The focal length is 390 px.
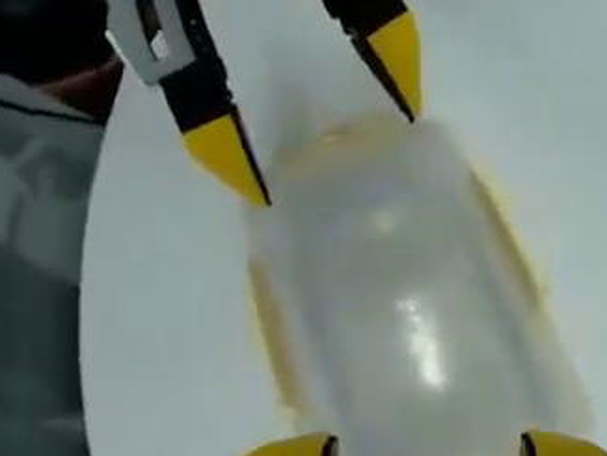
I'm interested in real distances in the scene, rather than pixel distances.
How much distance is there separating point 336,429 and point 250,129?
0.773 feet

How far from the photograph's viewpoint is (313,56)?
0.344 m

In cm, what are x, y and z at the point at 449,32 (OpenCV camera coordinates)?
(12.0, -18.1, 30.9)

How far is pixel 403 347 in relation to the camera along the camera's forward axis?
20.6 centimetres

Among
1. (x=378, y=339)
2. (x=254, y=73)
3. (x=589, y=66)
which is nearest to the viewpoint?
(x=378, y=339)

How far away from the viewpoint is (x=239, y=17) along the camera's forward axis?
0.432 meters

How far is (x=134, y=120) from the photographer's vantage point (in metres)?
0.400

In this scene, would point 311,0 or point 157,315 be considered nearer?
point 157,315

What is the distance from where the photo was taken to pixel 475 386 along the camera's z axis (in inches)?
7.18

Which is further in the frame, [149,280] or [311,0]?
[311,0]

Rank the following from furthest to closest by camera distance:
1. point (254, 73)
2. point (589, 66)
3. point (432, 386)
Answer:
point (254, 73) → point (589, 66) → point (432, 386)

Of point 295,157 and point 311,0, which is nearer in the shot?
point 295,157

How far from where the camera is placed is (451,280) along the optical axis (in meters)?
0.213

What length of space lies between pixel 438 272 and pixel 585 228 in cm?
9.8

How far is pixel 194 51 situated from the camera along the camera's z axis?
13.0 centimetres

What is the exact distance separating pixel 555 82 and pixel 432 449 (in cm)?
28.1

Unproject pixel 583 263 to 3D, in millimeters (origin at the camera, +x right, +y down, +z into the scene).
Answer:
(161, 20, 187)

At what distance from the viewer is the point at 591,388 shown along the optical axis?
0.157 metres

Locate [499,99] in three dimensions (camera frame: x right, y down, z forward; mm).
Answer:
(141, -100, 258)

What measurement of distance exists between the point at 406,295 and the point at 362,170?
3.71 inches

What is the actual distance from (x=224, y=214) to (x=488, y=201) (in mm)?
186

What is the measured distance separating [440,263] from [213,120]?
0.494 feet

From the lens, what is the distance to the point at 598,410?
14.9 centimetres
